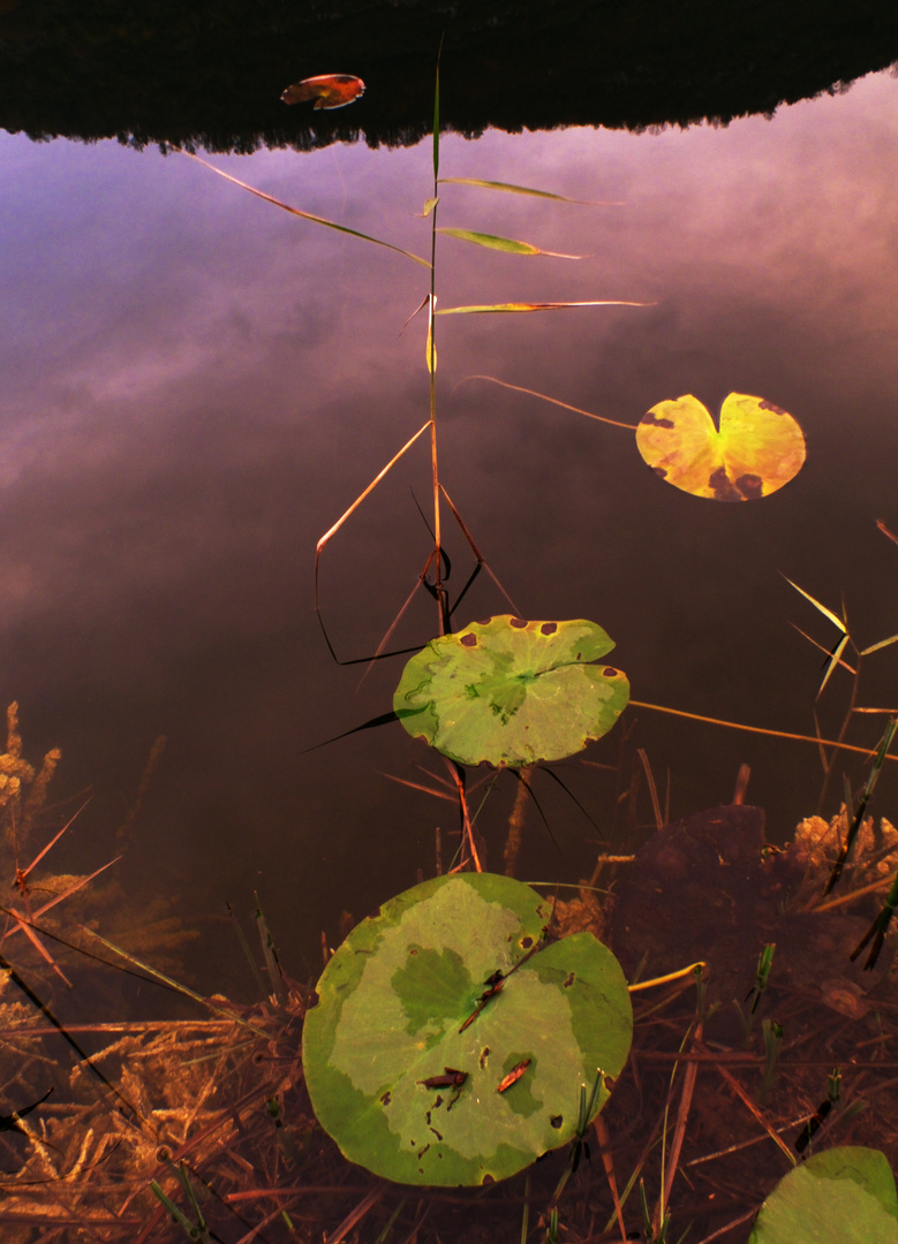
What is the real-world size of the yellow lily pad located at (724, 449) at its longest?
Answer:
~176 millimeters
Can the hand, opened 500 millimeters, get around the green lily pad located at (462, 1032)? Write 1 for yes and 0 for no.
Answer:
1
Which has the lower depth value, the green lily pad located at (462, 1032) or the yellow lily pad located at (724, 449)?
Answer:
The green lily pad
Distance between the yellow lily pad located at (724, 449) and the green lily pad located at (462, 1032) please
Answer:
~627 millimeters
